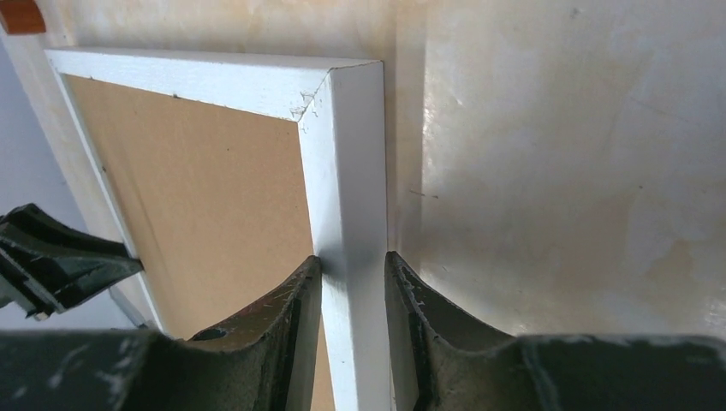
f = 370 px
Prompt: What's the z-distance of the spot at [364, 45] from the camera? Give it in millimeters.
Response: That's 122 mm.

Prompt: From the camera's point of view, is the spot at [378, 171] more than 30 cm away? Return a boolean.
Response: false

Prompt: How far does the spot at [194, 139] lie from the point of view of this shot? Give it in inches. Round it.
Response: Roughly 8 in from the viewpoint.

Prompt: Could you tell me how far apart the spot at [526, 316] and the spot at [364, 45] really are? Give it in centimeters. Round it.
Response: ~10 cm

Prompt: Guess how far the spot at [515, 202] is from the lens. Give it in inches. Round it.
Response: About 4 in from the camera.

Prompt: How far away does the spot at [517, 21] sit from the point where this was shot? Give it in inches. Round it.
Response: Estimated at 4 in.

